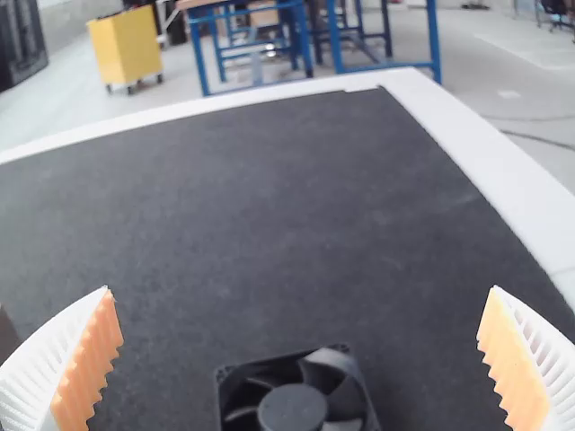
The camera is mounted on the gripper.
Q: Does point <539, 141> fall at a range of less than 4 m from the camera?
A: Yes.
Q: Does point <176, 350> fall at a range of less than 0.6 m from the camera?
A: Yes.
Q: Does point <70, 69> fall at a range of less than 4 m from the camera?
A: No.
